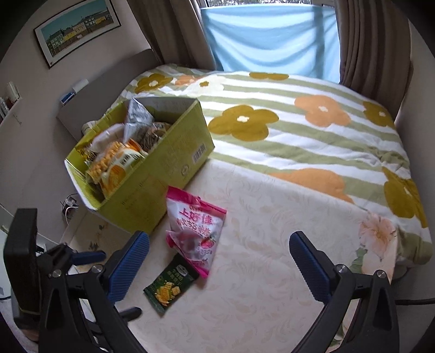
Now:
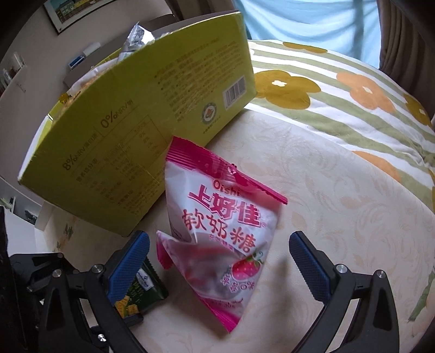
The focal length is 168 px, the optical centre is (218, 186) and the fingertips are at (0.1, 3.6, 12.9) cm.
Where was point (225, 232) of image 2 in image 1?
[196, 227]
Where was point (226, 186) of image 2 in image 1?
[195, 207]
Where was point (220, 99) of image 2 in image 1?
[190, 161]
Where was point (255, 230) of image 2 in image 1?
[210, 226]
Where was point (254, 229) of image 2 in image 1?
[209, 226]
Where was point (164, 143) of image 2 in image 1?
[164, 189]
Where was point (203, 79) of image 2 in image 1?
[180, 154]
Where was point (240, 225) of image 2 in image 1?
[202, 224]
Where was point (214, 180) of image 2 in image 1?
[190, 205]
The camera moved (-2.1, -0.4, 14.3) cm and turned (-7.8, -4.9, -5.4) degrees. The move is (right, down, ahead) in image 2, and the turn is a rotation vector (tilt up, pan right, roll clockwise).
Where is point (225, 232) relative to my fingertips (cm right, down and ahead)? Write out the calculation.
Match in image 1: (196, 227)
Lens distortion: small
Corrected for the turn = (196, 227) rotated by (7.8, 4.9, 5.4) degrees = (208, 202)
Parallax in y = 202 − 232 = -30 px
Pixels from centre = 202 − 186 = 16 px
Depth = (focal length × move down − pixels from centre × move ahead) / parallax = (168 × (-0.4) − 16 × 14.3) / (-30) = (-67.2 − 228.8) / (-30) = -296 / (-30) = 9.9 cm
Right of the camera = (x − centre x) × depth / focal length = (225 − 218) × 9.9 / 168 = 0.4 cm
Down from the camera = (y − centre y) × depth / focal length = (232 − 186) × 9.9 / 168 = 2.7 cm
From the fingertips = (right, down, depth) − fingertips = (0.4, 2.7, 9.9) − (0.1, 3.6, 12.9) = (0.3, -0.9, -3.0) cm
If I closed now, would that point be between the fingertips? maybe
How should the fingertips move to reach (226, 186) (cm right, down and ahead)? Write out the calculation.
Match in image 1: (195, 207)
Lens distortion: small
Corrected for the turn = (195, 207) rotated by (7.8, 4.9, 5.4) degrees = (209, 182)
Parallax in x = 209 − 226 = -17 px
Pixels from centre = 209 − 218 = -9 px
Depth = (focal length × move right − pixels from centre × move ahead) / parallax = (168 × (-2.1) − (-9) × 14.3) / (-17) = (-352.8 − (-128.7)) / (-17) = -224.1 / (-17) = 13.2 cm
Right of the camera = (x − centre x) × depth / focal length = (226 − 218) × 13.2 / 168 = 0.6 cm
Down from the camera = (y − centre y) × depth / focal length = (186 − 186) × 13.2 / 168 = 0.0 cm
From the fingertips = (right, down, depth) − fingertips = (0.6, 0.0, 13.2) − (0.1, 3.6, 12.9) = (0.5, -3.6, 0.3) cm
If I closed now, would that point be between the fingertips? no
